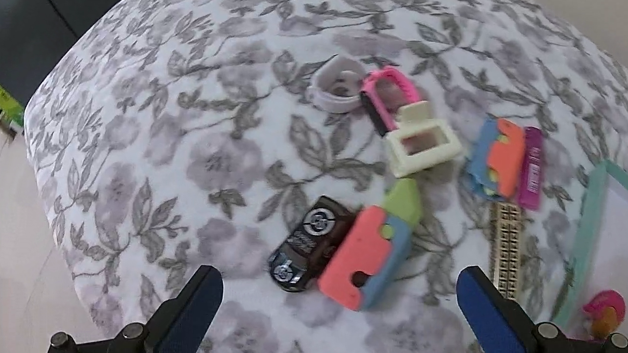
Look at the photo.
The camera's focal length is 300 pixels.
**Question:** Measuring distance in pixels from the image's bottom edge, which of the pink-and-blue block at (368, 264) or the cream clip is farther?
(A) the pink-and-blue block (B) the cream clip
**Answer:** (B) the cream clip

**Question:** If the black toy car is struck on the side facing toward the purple tube, which way does it get knocked from the camera's view, left or right?
(A) left (B) right
**Answer:** (A) left

**Question:** Asked which side of the woven strip the black toy car is on, which answer would be a lie, right or left?
(A) right (B) left
**Answer:** (A) right

**Question:** Cutting the print down the middle and keeping only the right piece, would you still have most of the purple tube?
(A) no (B) yes
**Answer:** (B) yes

**Question:** Moving sideways, through which edge could the woven strip leave the frame only after the longer trip: right or left?
(A) left (B) right
**Answer:** (A) left

